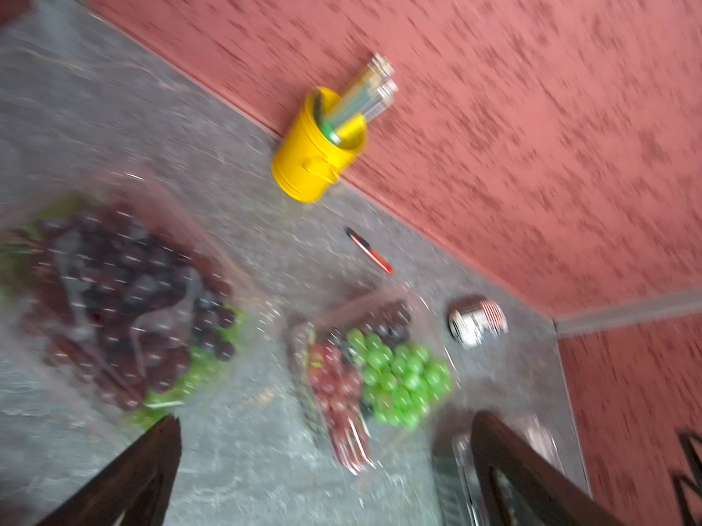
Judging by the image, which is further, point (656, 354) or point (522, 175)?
point (656, 354)

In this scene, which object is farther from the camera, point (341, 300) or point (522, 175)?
point (522, 175)

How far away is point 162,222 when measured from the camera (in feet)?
0.819

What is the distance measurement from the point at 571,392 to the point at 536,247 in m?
0.423

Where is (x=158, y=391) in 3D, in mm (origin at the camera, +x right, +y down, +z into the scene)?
(-146, 91, 212)

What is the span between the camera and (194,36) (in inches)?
15.20

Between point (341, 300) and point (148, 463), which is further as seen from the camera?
point (341, 300)

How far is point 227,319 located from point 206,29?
1.207ft

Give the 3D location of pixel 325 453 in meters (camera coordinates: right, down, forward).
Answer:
(-0.031, 0.204, 0.338)

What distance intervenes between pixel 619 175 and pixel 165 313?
24.81 inches

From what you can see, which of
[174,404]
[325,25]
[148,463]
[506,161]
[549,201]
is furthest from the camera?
[549,201]

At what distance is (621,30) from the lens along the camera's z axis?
1.107ft

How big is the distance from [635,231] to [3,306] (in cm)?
84.0

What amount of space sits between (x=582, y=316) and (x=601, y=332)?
1.97 inches

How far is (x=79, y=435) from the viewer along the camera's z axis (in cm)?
22.0

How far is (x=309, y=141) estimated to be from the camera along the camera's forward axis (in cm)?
36.8

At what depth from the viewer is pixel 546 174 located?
19.49 inches

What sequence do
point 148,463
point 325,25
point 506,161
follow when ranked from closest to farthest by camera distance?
point 148,463
point 325,25
point 506,161

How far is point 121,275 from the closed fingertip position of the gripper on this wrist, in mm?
209

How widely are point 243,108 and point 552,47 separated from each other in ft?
1.341

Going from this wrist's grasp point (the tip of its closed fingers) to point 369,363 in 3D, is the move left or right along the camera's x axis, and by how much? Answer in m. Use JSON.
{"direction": "right", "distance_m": 0.027}

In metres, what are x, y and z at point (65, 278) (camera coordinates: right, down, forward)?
(-0.204, 0.010, 0.193)

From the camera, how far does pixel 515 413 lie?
58.5 cm

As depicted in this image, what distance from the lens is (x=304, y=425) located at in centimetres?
33.4

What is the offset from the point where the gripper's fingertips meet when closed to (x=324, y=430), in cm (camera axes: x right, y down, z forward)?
(-2.2, 11.6, 21.8)

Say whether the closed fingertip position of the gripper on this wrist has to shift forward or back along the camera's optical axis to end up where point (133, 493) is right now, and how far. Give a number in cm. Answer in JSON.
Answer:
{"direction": "back", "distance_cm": 2.6}

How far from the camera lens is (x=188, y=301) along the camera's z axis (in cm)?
23.6
